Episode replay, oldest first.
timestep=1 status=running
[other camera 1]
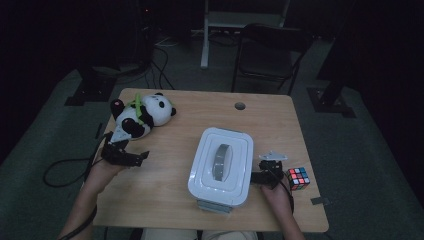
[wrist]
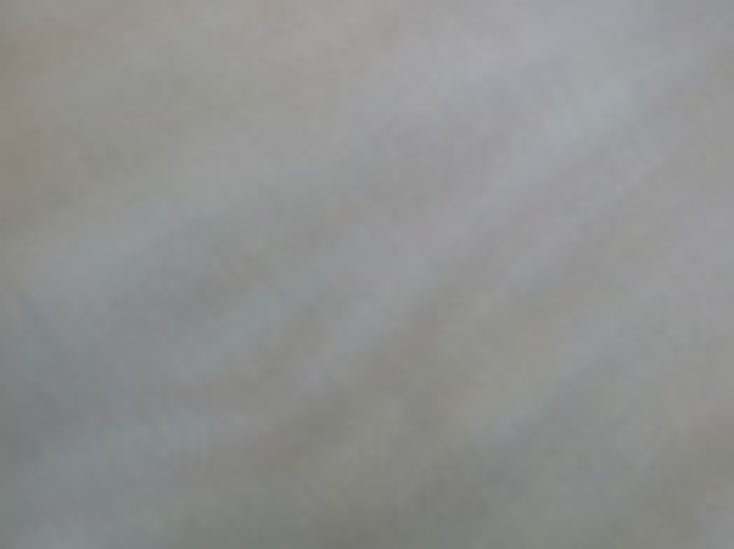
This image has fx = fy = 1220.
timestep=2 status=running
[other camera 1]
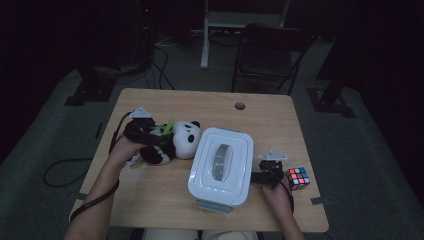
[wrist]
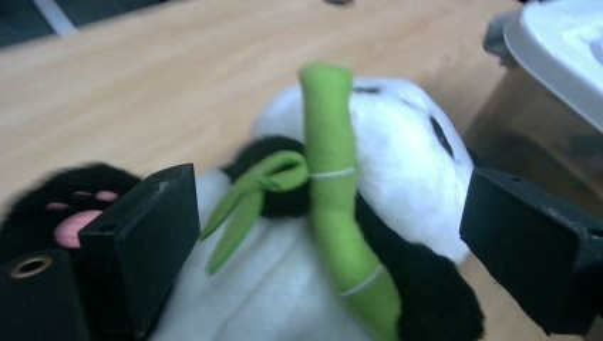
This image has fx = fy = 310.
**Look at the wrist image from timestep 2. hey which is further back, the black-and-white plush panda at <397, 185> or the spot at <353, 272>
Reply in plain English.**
The black-and-white plush panda at <397, 185> is farther.

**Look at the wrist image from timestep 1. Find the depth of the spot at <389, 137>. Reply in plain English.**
0.220 meters or so.

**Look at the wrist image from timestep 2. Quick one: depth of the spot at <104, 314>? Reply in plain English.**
Estimated at 0.062 meters.

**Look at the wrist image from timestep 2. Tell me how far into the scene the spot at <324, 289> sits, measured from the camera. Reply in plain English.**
I'd say 0.116 meters.

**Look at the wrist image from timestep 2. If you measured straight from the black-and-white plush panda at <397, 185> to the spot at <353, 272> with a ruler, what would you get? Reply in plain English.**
About 0.048 meters apart.

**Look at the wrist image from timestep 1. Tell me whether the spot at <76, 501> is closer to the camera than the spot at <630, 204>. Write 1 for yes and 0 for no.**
1

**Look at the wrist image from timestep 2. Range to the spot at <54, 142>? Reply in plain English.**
I'd estimate 0.237 meters.

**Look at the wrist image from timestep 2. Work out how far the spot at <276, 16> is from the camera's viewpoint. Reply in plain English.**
The camera is 0.368 meters from the spot at <276, 16>.

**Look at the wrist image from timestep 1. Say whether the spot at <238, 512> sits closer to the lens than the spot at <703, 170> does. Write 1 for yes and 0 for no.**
1

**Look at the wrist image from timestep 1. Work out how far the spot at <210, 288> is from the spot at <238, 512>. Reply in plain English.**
I get 0.038 meters.

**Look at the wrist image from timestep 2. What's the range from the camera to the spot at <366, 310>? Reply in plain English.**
About 0.109 meters from the camera.

